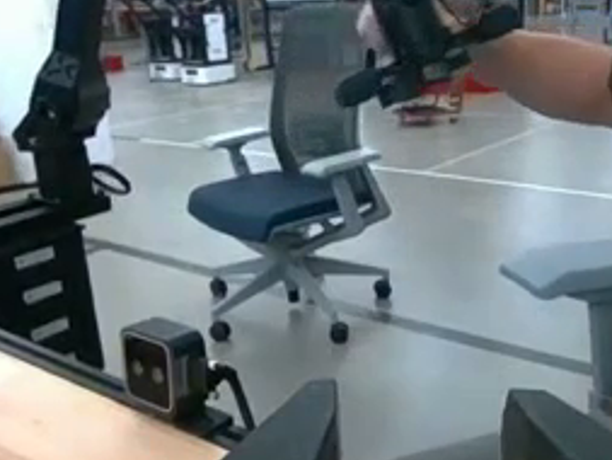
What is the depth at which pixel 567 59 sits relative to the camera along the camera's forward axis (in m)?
0.64

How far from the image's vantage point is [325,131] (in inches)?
86.27

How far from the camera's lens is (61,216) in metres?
0.90

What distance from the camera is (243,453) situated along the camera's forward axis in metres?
0.08

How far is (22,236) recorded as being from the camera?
0.86m

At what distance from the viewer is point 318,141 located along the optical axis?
2178mm

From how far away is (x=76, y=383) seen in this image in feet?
1.70
